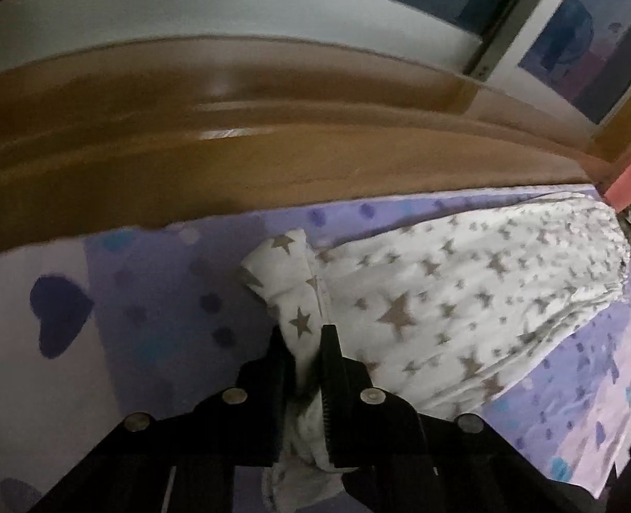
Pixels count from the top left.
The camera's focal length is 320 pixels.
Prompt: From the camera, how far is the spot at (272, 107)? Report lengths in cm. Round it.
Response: 14 centimeters.

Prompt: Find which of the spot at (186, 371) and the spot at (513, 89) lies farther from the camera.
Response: The spot at (513, 89), I'd say.

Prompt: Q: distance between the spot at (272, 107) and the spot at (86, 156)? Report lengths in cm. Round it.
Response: Somewhere around 9 centimeters.

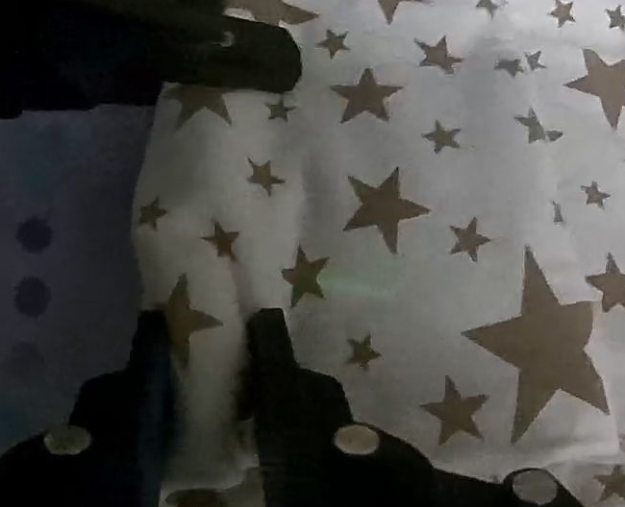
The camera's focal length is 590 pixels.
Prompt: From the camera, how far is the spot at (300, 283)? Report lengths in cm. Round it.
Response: 13 centimeters.

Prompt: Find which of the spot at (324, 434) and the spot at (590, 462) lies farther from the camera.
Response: The spot at (590, 462), I'd say.

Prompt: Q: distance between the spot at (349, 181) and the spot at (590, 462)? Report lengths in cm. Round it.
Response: Somewhere around 9 centimeters.

